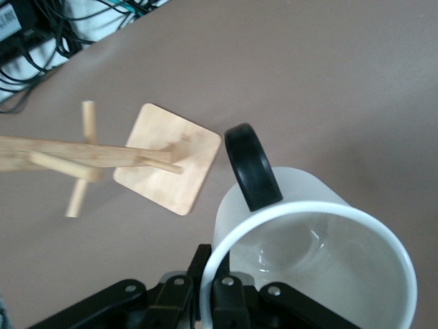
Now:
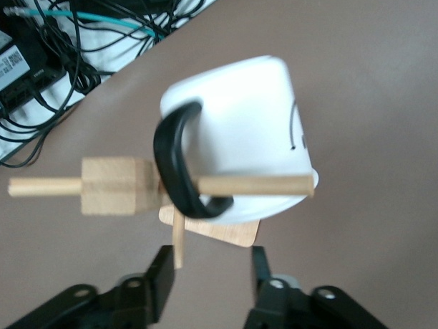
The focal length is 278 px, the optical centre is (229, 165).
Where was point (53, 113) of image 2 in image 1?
[38, 71]
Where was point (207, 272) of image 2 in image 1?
[147, 230]
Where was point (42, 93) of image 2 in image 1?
[32, 51]
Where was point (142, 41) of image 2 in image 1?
[123, 15]
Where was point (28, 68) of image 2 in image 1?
[19, 27]
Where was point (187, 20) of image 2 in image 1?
[167, 1]
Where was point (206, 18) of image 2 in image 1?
[182, 3]
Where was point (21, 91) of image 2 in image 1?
[14, 47]
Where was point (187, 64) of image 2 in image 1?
[158, 44]
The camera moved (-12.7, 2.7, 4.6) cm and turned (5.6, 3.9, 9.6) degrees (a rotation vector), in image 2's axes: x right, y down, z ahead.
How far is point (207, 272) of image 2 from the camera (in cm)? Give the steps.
Match in image 1: (147, 230)
Lens distortion: small
Without the rotation = (147, 230) rotated by (-5.6, -3.9, -9.6) degrees = (138, 276)
Shift in x = 138 - 207 = -69 px
Pixels from centre = 138 - 229 = -91 px
Depth = (focal length * move right - pixels from centre * move ahead) / shift = (278 * (-12.7) - (-91) * 4.6) / (-69) = (-3530.6 - (-418.6)) / (-69) = -3112 / (-69) = 45.1 cm
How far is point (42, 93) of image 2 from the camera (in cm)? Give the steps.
Match in image 1: (32, 51)
Lens distortion: small
Without the rotation = (32, 51) rotated by (-5.6, -3.9, -9.6) degrees = (-6, 113)
Shift in x = -6 - 42 = -48 px
Pixels from centre = -6 - 229 = -235 px
Depth = (focal length * move right - pixels from centre * move ahead) / shift = (278 * (-12.7) - (-235) * 4.6) / (-48) = (-3530.6 - (-1081)) / (-48) = -2449.6 / (-48) = 51.0 cm
